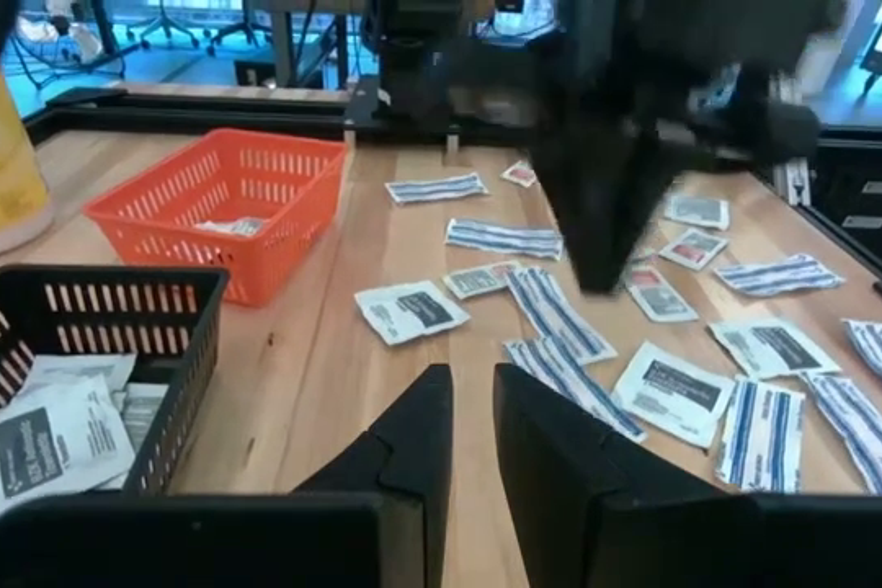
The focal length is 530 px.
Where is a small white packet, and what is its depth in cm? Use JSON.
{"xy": [410, 311], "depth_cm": 32.8}
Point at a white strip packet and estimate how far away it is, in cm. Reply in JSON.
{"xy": [672, 392], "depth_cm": 28.2}
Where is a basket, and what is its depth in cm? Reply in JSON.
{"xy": [244, 173], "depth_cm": 42.8}
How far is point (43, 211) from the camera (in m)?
0.38
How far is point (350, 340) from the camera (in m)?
0.31
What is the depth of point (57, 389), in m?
0.24
